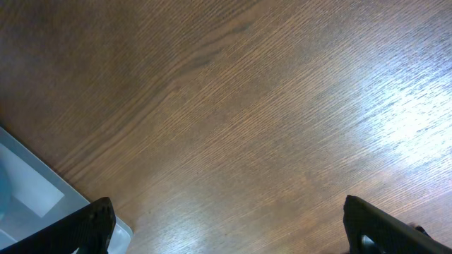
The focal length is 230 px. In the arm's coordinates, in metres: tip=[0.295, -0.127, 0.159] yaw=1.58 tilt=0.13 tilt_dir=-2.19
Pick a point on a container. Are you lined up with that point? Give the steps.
Container: pixel (32, 190)
Where the gripper would land: (241, 105)
Gap right in the image ≈ -0.298 m
Gap up in the image ≈ -0.135 m
Image right, in the arm's axes = (cos(yaw), sin(yaw)) = (cos(1.58), sin(1.58)) = (-0.009, 1.000)
Image up, in the arm's axes = (-sin(yaw), cos(yaw)) = (-1.000, -0.009)
Move = gap right * image right + gap up * image up = -0.298 * (-0.009, 1.000) + (-0.135) * (-1.000, -0.009) = (0.138, -0.297) m
New position = tip + move = (0.295, -0.127) + (0.138, -0.297) = (0.433, -0.424) m
Length of the move = sqrt(0.138^2 + (-0.297)^2) = 0.327 m
Lined up (within 0.02 m)? 0.327 >= 0.02, so no
